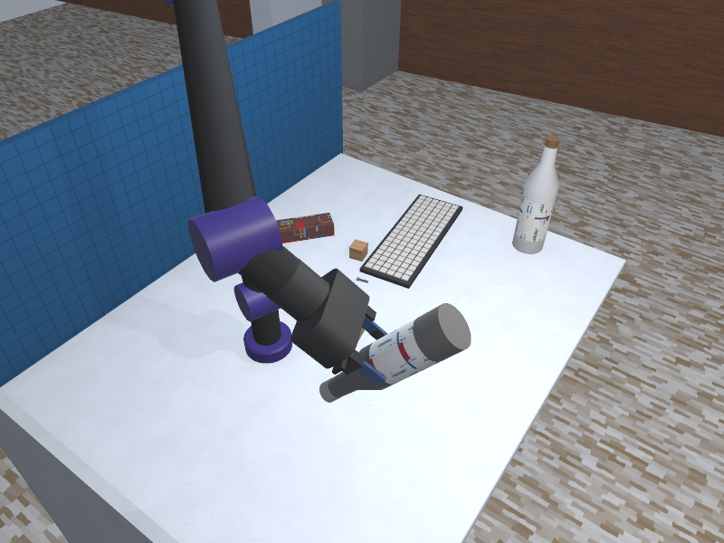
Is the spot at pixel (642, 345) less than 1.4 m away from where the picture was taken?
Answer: no
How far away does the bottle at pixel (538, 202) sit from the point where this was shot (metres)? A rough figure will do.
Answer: The bottle at pixel (538, 202) sits about 1.4 m away.
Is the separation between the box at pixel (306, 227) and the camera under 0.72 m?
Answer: no
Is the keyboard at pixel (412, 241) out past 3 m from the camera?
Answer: no
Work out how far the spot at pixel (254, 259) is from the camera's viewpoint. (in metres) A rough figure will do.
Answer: That's 0.7 m.
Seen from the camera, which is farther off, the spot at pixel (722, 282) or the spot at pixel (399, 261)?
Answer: the spot at pixel (722, 282)
